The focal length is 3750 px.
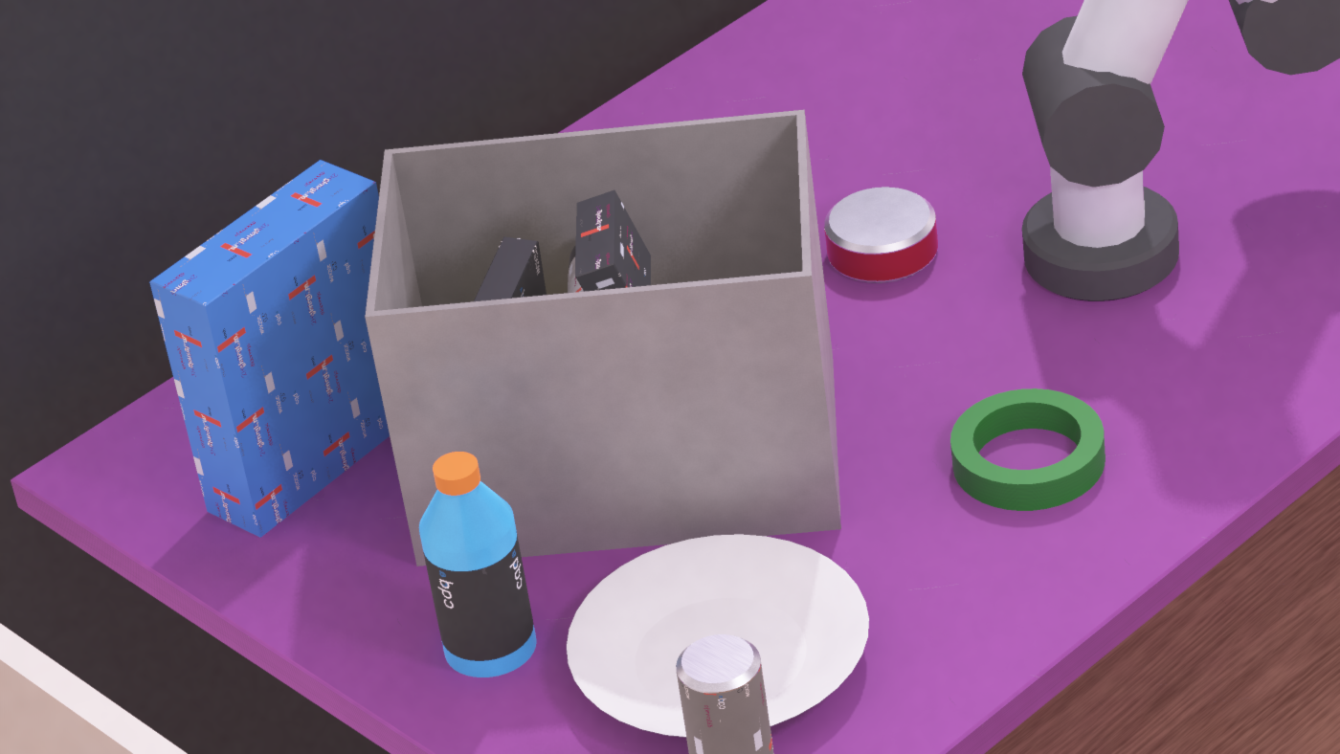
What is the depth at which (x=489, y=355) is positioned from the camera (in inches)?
99.44

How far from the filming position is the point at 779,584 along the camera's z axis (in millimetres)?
2562

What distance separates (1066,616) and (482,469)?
41.3 centimetres

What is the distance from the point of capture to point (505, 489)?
2.597m

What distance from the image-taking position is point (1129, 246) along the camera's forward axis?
2.782m

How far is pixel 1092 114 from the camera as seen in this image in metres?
2.697

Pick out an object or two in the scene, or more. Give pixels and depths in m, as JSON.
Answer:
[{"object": "plate", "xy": [713, 597], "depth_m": 2.568}, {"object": "can", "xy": [881, 234], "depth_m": 2.831}]

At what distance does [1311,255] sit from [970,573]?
1.411 feet

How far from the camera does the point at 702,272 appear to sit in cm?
272.2

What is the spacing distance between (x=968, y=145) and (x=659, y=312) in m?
0.548

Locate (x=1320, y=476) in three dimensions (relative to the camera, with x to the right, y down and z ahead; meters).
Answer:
(0.458, 0.070, 2.640)

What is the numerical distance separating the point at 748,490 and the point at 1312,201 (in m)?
0.553

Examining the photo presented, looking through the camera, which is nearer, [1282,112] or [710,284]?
[710,284]

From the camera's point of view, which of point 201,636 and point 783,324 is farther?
point 201,636

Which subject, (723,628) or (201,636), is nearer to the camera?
(723,628)

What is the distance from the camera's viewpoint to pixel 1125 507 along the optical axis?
2.599 m

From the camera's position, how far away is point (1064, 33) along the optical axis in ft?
9.004

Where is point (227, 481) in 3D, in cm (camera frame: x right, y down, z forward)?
(-31.6, 7.5, 267.2)
